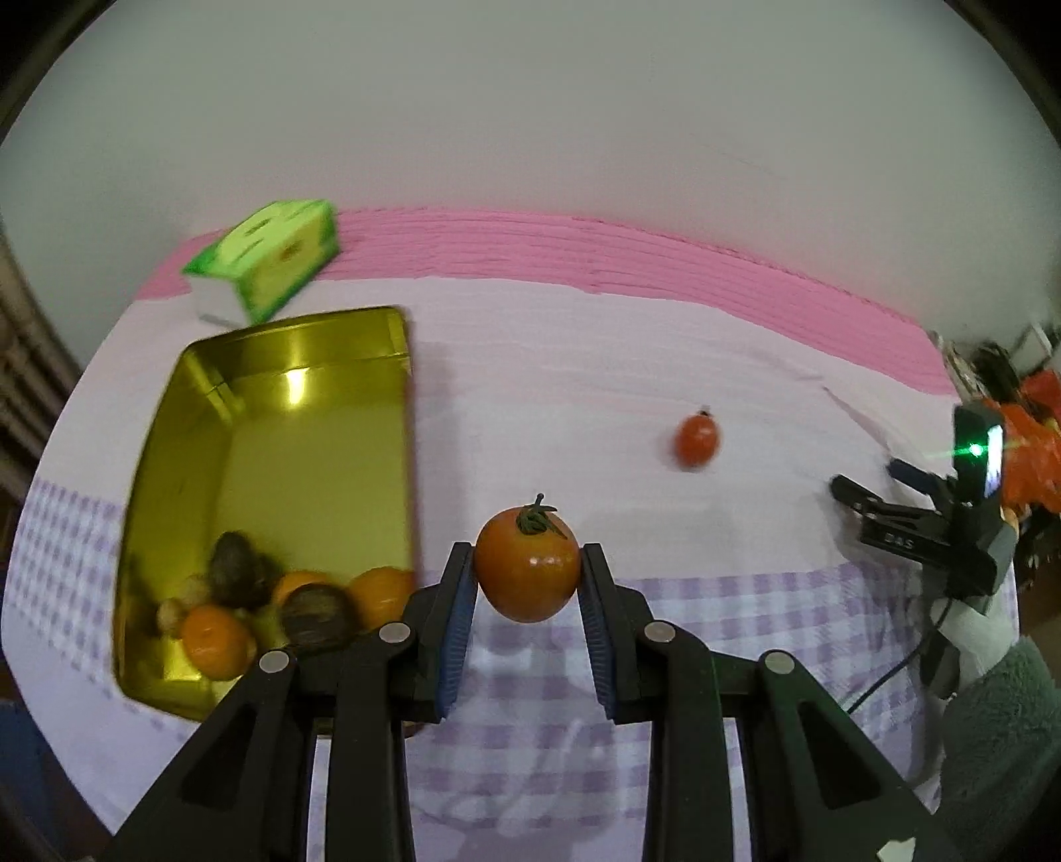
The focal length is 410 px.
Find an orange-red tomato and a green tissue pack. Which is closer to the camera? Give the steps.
Orange-red tomato: pixel (527, 570), depth ≈ 10.2 cm
Green tissue pack: pixel (265, 258), depth ≈ 25.7 cm
Comparison: 10.2 < 25.7
Answer: orange-red tomato
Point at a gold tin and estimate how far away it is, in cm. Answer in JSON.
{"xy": [265, 424], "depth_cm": 23.5}
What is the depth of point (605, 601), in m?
0.087
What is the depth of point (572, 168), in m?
0.365
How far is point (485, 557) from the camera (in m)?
0.108
